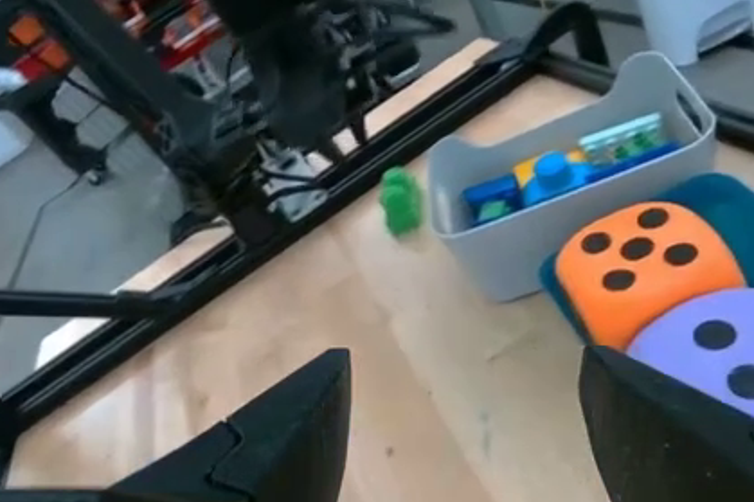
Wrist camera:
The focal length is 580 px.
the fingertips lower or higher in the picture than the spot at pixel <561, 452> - Higher.
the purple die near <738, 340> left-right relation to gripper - Right.
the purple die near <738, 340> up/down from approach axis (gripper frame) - Down 0.061 m.
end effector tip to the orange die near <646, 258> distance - 0.224 m.
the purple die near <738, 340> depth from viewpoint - 0.249 m.
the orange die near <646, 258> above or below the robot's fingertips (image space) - Above.
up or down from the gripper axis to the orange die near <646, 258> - Down.
